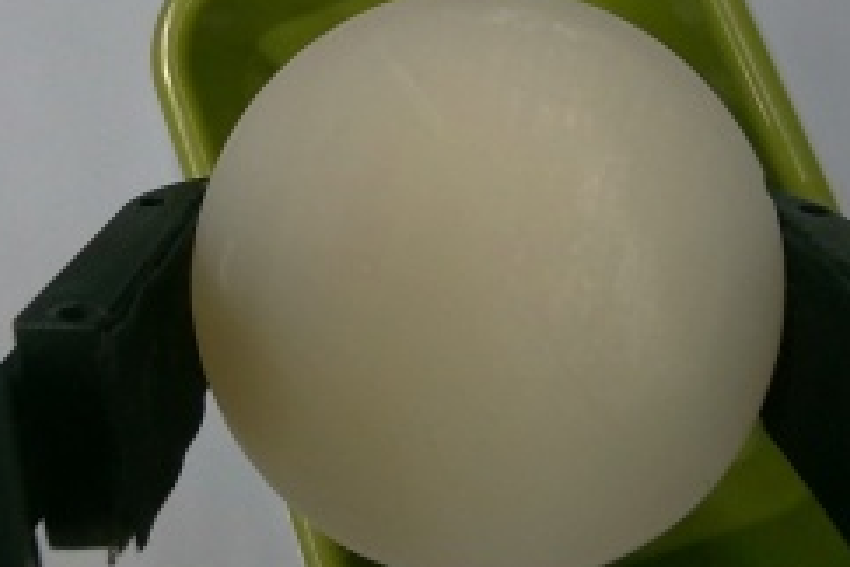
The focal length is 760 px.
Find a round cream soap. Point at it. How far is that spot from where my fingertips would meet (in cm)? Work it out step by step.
Where the fingertips would meet: at (453, 229), depth ≈ 11.2 cm
Round cream soap: at (491, 243), depth ≈ 6.5 cm
Forward = object depth − fingertip depth = 6.5 − 11.2 = -4.7 cm
Right of the fingertips ≈ -0.1 cm
Down from the fingertips ≈ -0.2 cm
Total distance = √(forward² + right² + down²) = √((-4.7)² + (-0.1)² + (-0.2)²) = 4.7 cm
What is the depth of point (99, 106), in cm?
16.3
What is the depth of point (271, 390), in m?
0.07
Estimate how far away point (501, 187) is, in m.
0.07
